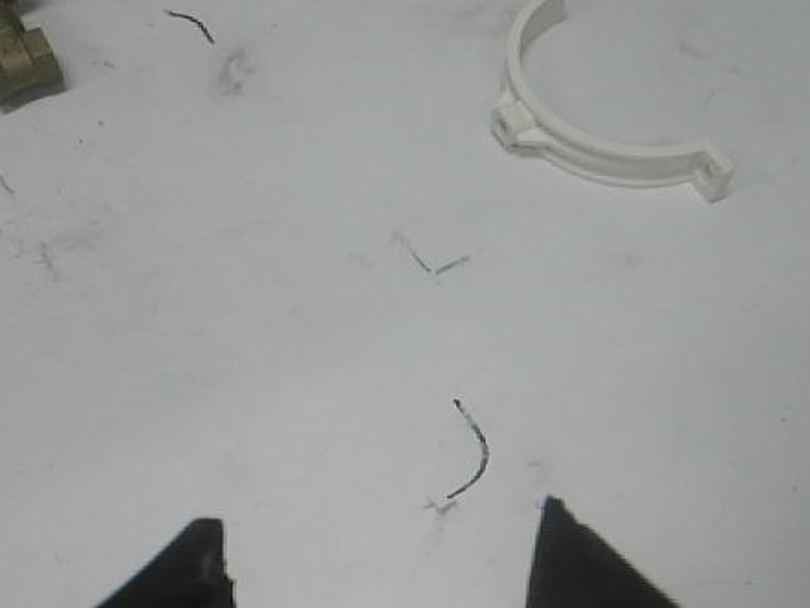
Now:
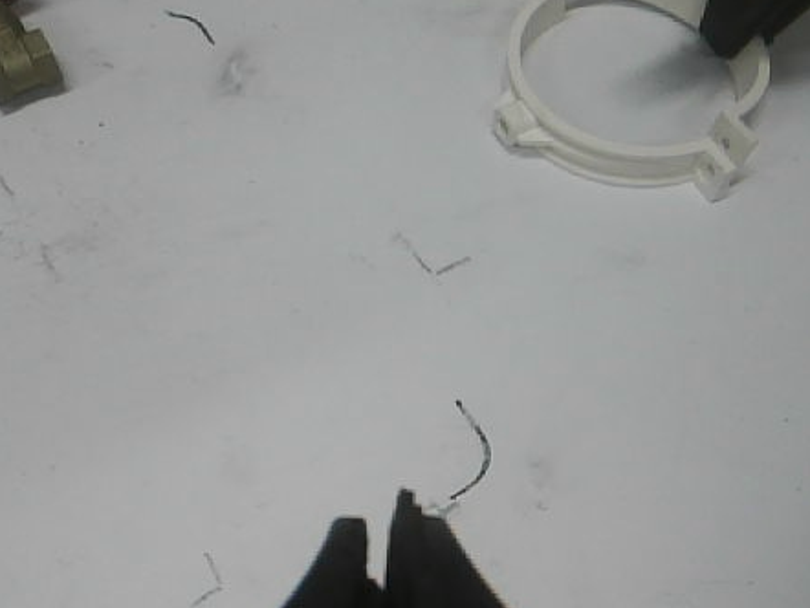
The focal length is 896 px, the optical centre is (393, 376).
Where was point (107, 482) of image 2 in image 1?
[105, 480]
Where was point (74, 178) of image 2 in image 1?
[73, 177]
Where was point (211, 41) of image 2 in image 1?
[211, 40]
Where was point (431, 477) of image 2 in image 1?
[429, 476]
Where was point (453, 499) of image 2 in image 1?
[451, 498]
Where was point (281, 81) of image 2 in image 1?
[280, 80]
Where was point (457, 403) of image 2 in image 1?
[455, 402]
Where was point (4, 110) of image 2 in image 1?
[4, 109]
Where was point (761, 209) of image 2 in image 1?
[759, 210]
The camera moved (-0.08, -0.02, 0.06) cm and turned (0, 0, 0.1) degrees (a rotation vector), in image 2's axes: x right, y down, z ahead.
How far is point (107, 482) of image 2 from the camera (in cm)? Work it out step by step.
In image 1: (105, 480)
Lens distortion: small
With the camera's turn undone = (105, 480) rotated by (0, 0, -0.1) degrees = (105, 481)
Shift in x = 105 - 107 = -2 px, too small to triangulate
Estimated depth ~ 33.8 cm
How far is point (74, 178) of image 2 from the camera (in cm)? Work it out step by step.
In image 1: (73, 177)
Lens distortion: small
With the camera's turn undone = (73, 177) rotated by (0, 0, -0.1) degrees = (73, 178)
Shift in x = 73 - 74 = -1 px, too small to triangulate
Estimated depth ~ 40.9 cm
